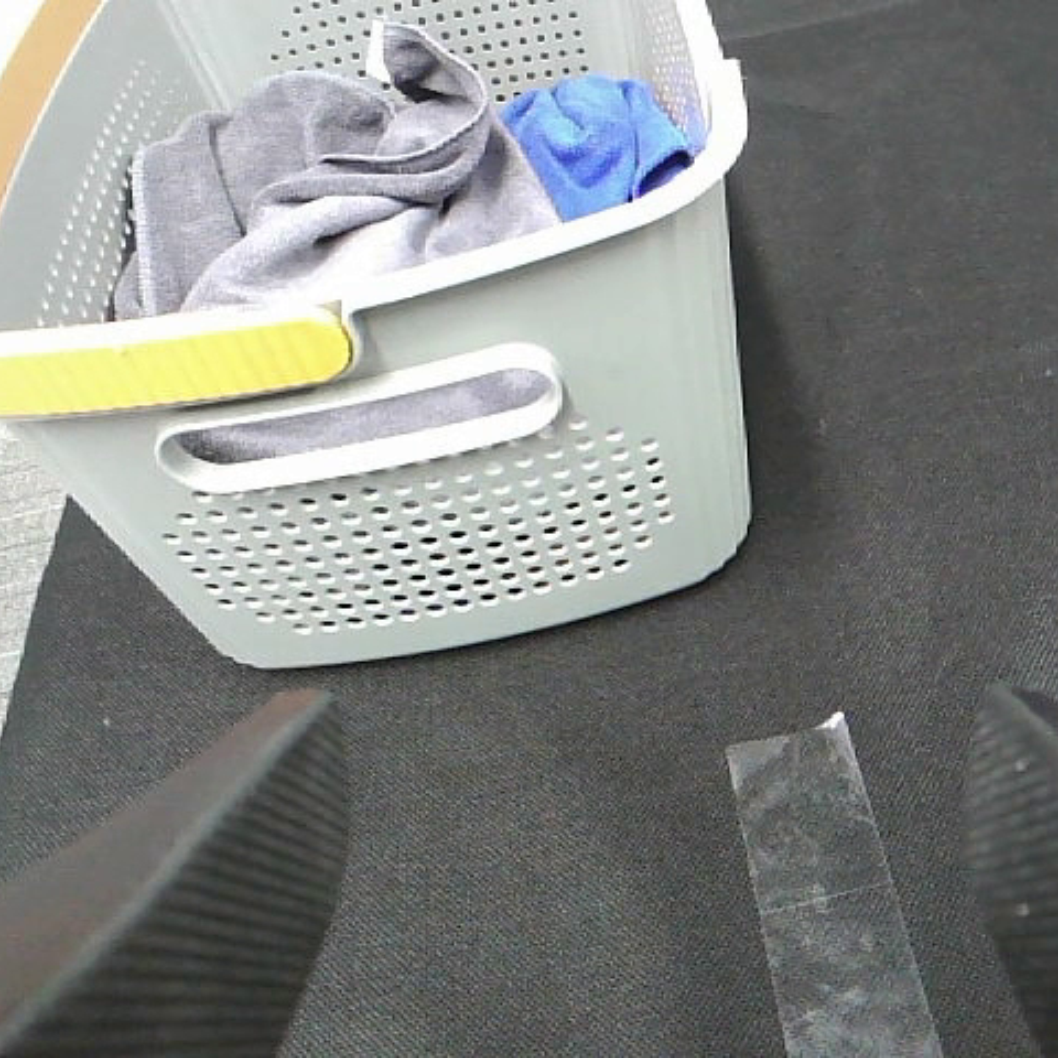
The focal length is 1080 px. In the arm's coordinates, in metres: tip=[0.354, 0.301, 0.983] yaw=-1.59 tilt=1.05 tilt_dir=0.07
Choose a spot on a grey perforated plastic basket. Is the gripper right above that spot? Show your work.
Grey perforated plastic basket: pixel (386, 552)
Where the gripper would land: below the picture
Gap right in the picture ≈ -0.118 m
Gap up in the picture ≈ 0.169 m
Picture right, in the arm's axes = (cos(yaw), sin(yaw)) = (cos(-1.59), sin(-1.59)) = (-0.019, -1.000)
Picture up, in the arm's axes = (-sin(yaw), cos(yaw)) = (1.000, -0.019)
Move = gap right × picture right + gap up × picture up = -0.118 × (-0.019, -1.000) + 0.169 × (1.000, -0.019) = (0.171, 0.115) m
Goal = tip + move = (0.354, 0.301) + (0.171, 0.115) = (0.525, 0.416) m
Distance to move = √(0.171² + 0.115²) = 0.206 m
Lined up (within 0.02 m)? 0.206 ≥ 0.02, so no
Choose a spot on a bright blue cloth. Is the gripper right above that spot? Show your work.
Bright blue cloth: pixel (598, 137)
Where the gripper would land: below the picture
Gap right in the picture ≈ -0.050 m
Gap up in the picture ≈ 0.392 m
Picture right, in the arm's axes = (cos(yaw), sin(yaw)) = (cos(-1.59), sin(-1.59)) = (-0.019, -1.000)
Picture up, in the arm's axes = (-sin(yaw), cos(yaw)) = (1.000, -0.019)
Move = gap right × picture right + gap up × picture up = -0.050 × (-0.019, -1.000) + 0.392 × (1.000, -0.019) = (0.393, 0.043) m
Goal = tip + move = (0.354, 0.301) + (0.393, 0.043) = (0.747, 0.344) m
Distance to move = √(0.393² + 0.043²) = 0.395 m
Lined up (within 0.02 m)? 0.395 ≥ 0.02, so no
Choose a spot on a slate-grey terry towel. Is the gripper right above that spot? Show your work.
Slate-grey terry towel: pixel (322, 186)
Where the gripper would land: below the picture
Gap right in the picture ≈ -0.169 m
Gap up in the picture ≈ 0.353 m
Picture right, in the arm's axes = (cos(yaw), sin(yaw)) = (cos(-1.59), sin(-1.59)) = (-0.019, -1.000)
Picture up, in the arm's axes = (-sin(yaw), cos(yaw)) = (1.000, -0.019)
Move = gap right × picture right + gap up × picture up = -0.169 × (-0.019, -1.000) + 0.353 × (1.000, -0.019) = (0.356, 0.162) m
Goal = tip + move = (0.354, 0.301) + (0.356, 0.162) = (0.710, 0.463) m
Distance to move = √(0.356² + 0.162²) = 0.391 m
Lined up (within 0.02 m)? 0.391 ≥ 0.02, so no
